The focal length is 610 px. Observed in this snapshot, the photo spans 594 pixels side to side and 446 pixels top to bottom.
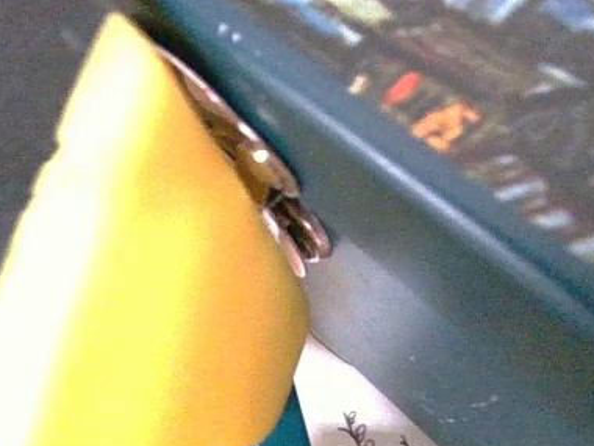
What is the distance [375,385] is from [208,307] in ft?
0.21

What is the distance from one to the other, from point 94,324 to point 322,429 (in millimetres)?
79

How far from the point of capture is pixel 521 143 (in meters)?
0.04

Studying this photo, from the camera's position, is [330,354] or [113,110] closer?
[113,110]

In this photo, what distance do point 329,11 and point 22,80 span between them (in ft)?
0.07

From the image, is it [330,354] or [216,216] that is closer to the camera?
[216,216]

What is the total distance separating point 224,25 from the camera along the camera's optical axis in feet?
0.16

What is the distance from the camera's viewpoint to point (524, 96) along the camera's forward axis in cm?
4.1

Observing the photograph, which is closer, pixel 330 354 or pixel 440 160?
pixel 440 160

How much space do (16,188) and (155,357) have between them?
1.5 centimetres

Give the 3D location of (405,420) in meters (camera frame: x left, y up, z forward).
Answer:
(-0.019, -0.034, 0.106)

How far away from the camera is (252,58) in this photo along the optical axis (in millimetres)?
46

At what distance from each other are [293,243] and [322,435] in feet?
0.19

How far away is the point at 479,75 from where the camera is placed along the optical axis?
0.04 metres

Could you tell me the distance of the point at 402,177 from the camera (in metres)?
0.04

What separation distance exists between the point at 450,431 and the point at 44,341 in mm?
69

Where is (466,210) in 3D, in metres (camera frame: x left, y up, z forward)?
(-0.011, 0.001, 0.040)

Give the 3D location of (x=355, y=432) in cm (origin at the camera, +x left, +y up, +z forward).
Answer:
(-1.0, -3.7, 10.6)

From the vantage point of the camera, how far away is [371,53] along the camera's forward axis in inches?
1.75

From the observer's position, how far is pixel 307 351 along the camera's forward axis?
0.11 metres

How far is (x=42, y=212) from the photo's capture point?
0.113 ft
